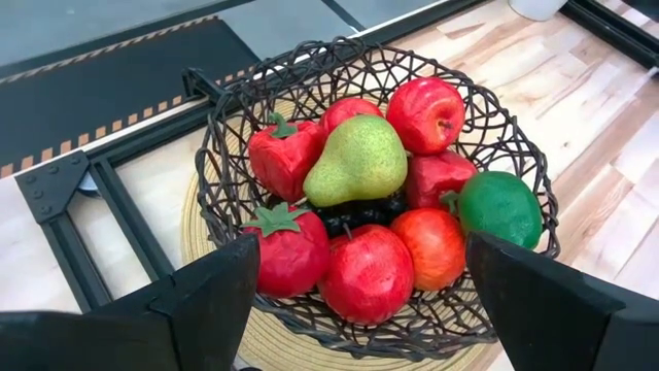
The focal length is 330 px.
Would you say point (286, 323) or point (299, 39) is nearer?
point (286, 323)

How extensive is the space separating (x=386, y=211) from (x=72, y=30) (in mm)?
1982

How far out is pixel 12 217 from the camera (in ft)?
1.021

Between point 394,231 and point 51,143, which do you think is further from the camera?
point 51,143

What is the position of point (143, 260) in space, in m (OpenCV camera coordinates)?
(-0.176, 0.066, 0.308)

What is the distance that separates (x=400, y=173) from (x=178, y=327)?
0.753 feet

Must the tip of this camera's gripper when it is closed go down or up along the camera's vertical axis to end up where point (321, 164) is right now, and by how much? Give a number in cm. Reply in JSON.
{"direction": "up", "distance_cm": 3.9}

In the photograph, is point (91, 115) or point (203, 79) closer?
point (203, 79)

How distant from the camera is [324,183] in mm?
269

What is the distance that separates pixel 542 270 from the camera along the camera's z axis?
0.243ft

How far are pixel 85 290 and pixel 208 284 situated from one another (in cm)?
28.9

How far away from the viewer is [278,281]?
0.731 feet

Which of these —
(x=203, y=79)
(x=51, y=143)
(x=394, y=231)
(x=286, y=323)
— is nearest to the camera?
(x=286, y=323)

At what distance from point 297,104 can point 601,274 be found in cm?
40.8

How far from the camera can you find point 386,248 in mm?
272

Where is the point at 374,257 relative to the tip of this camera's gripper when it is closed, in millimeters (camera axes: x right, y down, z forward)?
(23, 35, 157)

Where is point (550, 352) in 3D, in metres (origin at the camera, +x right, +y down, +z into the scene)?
(0.046, 0.035, 0.070)

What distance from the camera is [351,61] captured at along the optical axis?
1.210ft

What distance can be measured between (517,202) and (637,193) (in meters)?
0.348

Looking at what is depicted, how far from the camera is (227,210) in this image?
304mm

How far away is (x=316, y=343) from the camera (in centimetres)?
30.5

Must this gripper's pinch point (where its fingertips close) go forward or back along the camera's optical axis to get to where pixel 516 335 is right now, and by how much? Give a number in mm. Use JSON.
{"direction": "back", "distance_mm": 28}

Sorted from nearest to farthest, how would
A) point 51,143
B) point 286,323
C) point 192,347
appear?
point 192,347, point 286,323, point 51,143

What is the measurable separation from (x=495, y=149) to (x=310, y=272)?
9.59 inches

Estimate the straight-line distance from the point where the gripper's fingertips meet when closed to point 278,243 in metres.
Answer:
0.129

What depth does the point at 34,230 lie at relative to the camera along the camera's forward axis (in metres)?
0.307

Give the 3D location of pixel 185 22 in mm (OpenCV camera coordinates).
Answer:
(-764, -865, 1718)
